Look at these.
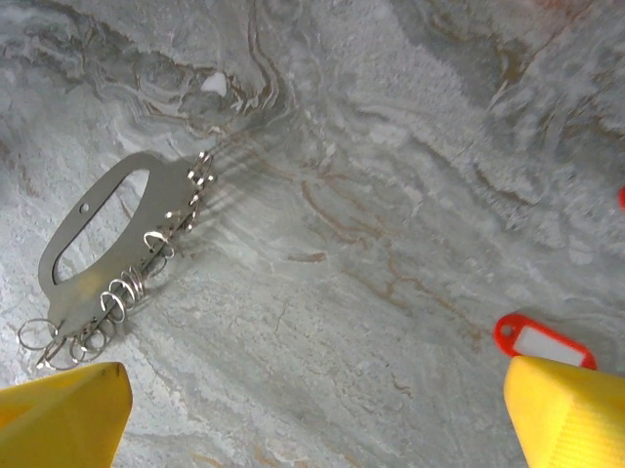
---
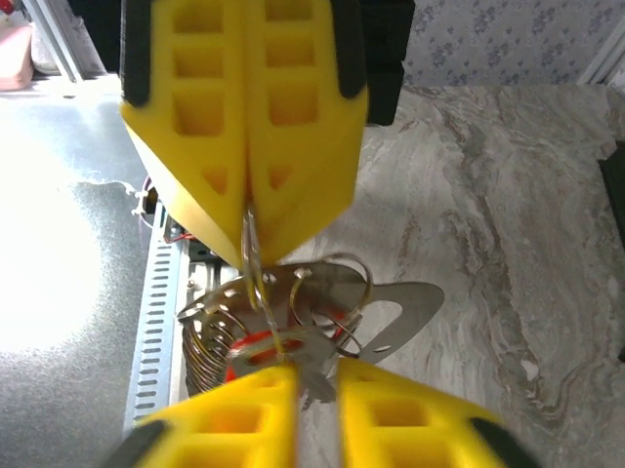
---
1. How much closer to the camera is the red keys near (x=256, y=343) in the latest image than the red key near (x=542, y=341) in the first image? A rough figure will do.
4 inches
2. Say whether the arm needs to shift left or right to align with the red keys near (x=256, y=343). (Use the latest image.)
left
